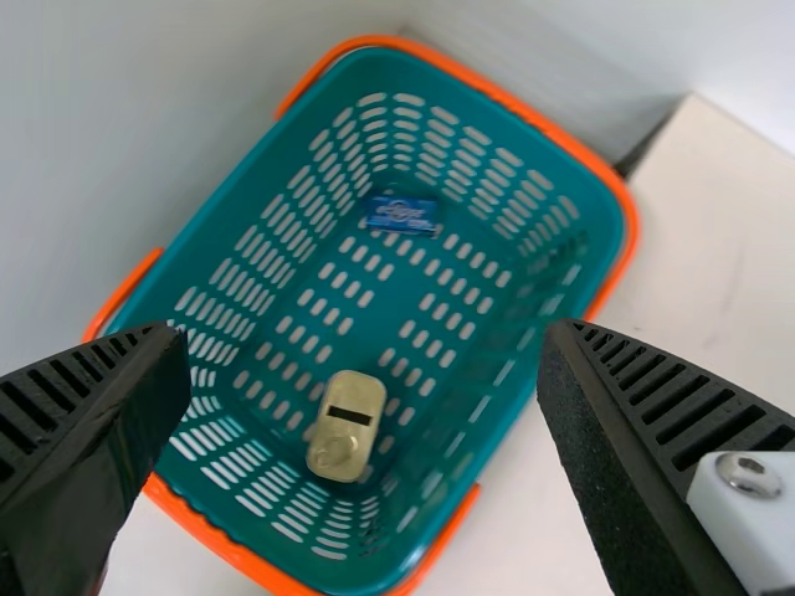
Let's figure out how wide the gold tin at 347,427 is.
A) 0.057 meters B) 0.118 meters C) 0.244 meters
A
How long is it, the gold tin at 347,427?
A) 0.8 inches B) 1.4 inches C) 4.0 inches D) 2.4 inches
C
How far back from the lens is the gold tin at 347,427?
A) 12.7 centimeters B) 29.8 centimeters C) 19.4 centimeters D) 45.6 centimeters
D
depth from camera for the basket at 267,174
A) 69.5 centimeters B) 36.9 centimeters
B
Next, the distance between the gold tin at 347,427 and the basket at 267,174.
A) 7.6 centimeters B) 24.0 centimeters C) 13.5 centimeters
B
